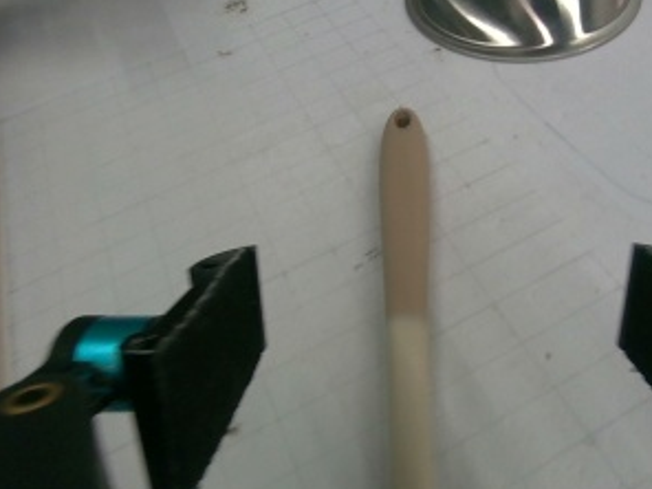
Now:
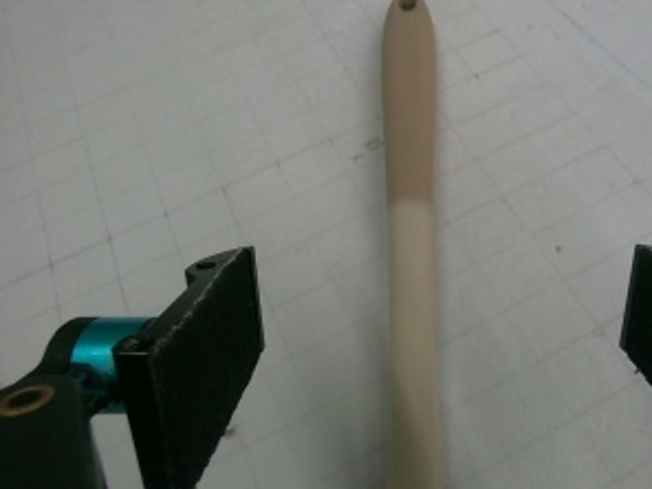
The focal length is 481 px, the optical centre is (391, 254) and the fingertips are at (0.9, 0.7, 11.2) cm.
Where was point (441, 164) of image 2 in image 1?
[436, 269]
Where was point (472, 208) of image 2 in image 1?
[465, 316]
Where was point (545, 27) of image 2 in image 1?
[529, 137]
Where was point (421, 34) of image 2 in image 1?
[416, 148]
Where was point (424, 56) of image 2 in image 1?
[418, 169]
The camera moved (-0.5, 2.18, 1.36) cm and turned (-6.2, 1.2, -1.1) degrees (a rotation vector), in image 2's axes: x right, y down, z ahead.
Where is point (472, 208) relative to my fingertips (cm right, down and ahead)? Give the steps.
Same point in image 1: (465, 316)
Lens distortion: small
Without the rotation = (465, 316) rotated by (6.2, -1.2, 1.1) degrees = (453, 265)
Disparity in y = 265 − 208 = 57 px
Pixels from centre = 265 − 254 = 11 px
Depth = (focal length × move down − pixels from centre × move ahead) / disparity = (481 × 2.18 − 11 × 1.36) / 57 = (1048.58 − 14.96) / 57 = 1033.62 / 57 = 18.1 cm
Right of the camera = (x − centre x) × depth / focal length = (472 − 391) × 18.1 / 481 = 3.0 cm
Down from the camera = (y − centre y) × depth / focal length = (208 − 254) × 18.1 / 481 = -1.7 cm
Offset = (right, down, depth) − fingertips = (3.0, -1.7, 18.1) − (0.9, 0.7, 11.2) = (2.1, -2.4, 6.9) cm
Would the fingertips close on that exact spot? no
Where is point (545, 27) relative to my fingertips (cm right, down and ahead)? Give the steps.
Same point in image 1: (529, 137)
Lens distortion: small
Without the rotation = (529, 137) rotated by (6.2, -1.2, 1.1) degrees = (525, 84)
Disparity in y = 84 − 27 = 57 px
Pixels from centre = 84 − 254 = -170 px
Depth = (focal length × move down − pixels from centre × move ahead) / disparity = (481 × 2.18 − (-170) × 1.36) / 57 = (1048.58 − (-231.2)) / 57 = 1279.78 / 57 = 22.5 cm
Right of the camera = (x − centre x) × depth / focal length = (545 − 391) × 22.5 / 481 = 7.2 cm
Down from the camera = (y − centre y) × depth / focal length = (27 − 254) × 22.5 / 481 = -10.6 cm
Offset = (right, down, depth) − fingertips = (7.2, -10.6, 22.5) − (0.9, 0.7, 11.2) = (6.3, -11.3, 11.3) cm
Would the fingertips close on that exact spot? no
